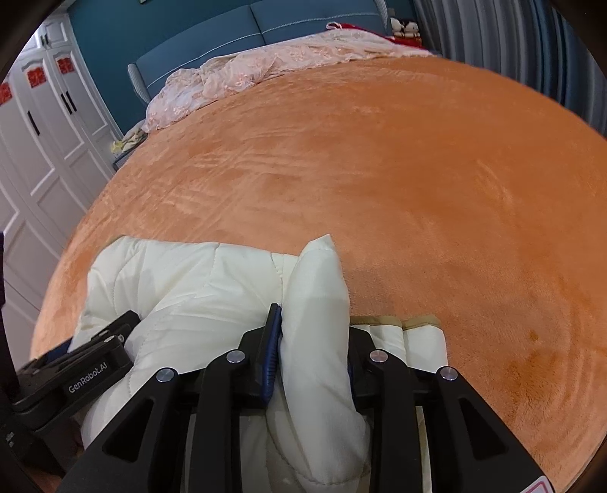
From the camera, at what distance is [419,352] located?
0.096 m

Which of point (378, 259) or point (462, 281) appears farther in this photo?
point (378, 259)

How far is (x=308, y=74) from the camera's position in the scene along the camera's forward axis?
0.731 metres

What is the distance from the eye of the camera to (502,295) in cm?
10.5

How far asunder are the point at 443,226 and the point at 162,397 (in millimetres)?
187

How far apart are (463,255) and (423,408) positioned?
110 millimetres

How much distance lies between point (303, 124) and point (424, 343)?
1.168 feet

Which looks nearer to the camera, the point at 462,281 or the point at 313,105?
the point at 462,281

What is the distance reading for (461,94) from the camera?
32.7cm

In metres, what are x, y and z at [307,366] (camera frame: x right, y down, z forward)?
(0.001, 0.040, 0.078)

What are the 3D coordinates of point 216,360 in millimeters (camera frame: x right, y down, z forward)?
(-31, 37, 73)

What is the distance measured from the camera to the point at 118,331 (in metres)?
0.115

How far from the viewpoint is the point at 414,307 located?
0.123 meters

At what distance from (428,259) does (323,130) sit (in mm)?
253

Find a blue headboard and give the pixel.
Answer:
(242, 34)

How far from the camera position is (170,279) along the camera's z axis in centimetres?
13.7

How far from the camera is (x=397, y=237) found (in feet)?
0.512

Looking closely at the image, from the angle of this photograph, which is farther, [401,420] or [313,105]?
[313,105]
